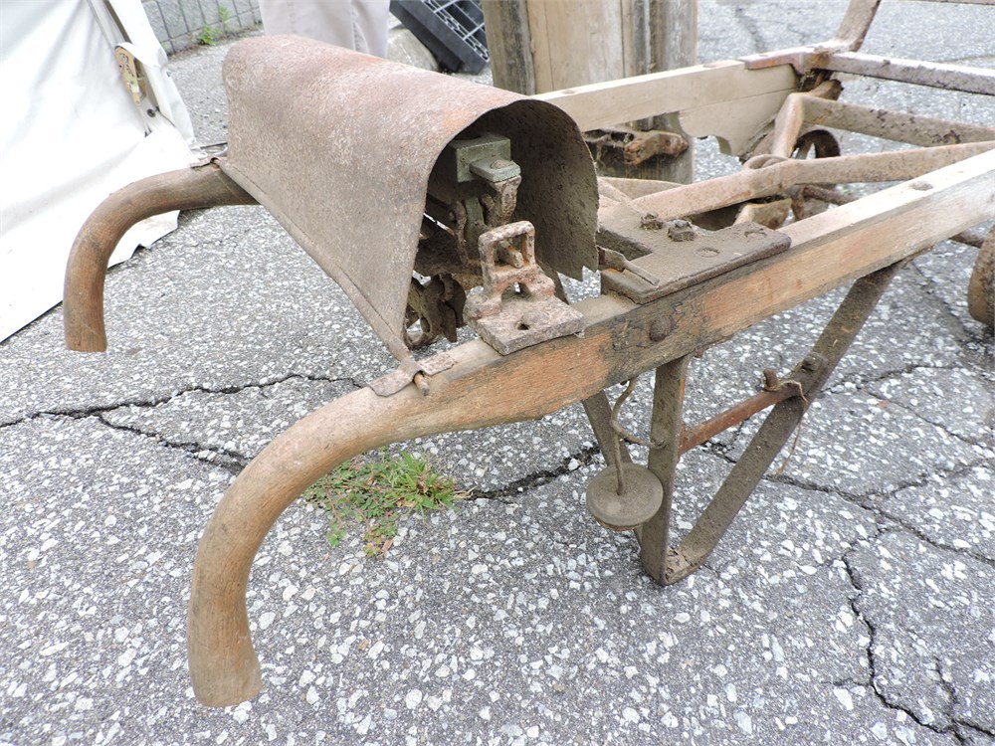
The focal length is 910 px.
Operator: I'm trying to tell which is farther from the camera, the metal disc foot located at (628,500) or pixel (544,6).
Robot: pixel (544,6)
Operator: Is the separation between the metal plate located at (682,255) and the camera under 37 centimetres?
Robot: no
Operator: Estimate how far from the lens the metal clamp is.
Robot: roughly 70.7 centimetres
